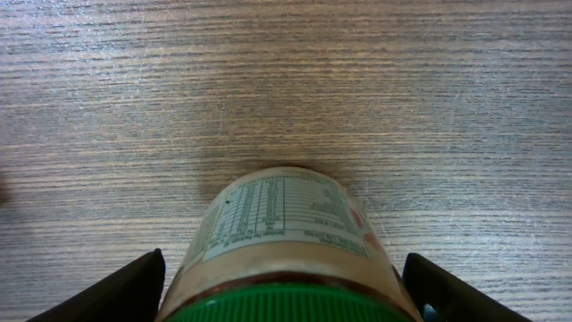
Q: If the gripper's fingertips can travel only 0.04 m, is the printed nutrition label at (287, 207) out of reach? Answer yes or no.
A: No.
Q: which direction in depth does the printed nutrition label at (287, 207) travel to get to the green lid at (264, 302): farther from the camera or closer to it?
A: Closer.
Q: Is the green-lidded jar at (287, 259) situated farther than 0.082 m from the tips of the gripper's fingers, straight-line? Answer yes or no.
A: No.
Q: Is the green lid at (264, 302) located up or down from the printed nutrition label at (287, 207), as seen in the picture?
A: Down.
